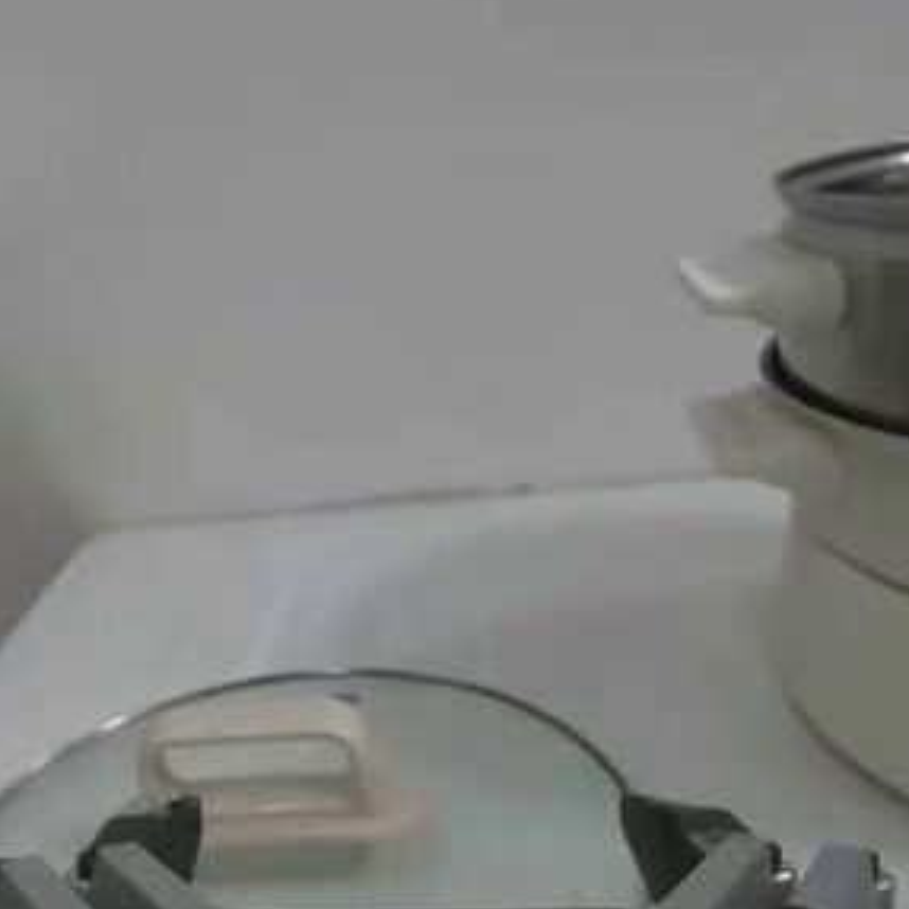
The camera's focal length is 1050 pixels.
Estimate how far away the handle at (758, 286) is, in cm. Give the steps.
True span ≈ 5.1 cm
Endpoints: (691, 286), (843, 286)
Span in the image = 843 - 691 = 152 px
Depth = focal length × true span / span in the image = 1050 × 5.1 / 152 = 35.2 cm
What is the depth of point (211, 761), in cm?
39.3
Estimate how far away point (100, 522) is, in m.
0.788
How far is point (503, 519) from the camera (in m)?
0.701
